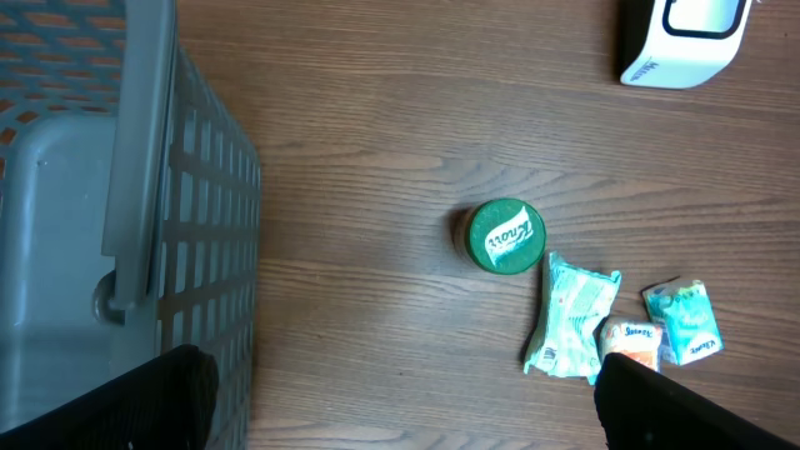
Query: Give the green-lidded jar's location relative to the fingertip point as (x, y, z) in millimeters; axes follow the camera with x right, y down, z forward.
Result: (84, -26, 240)
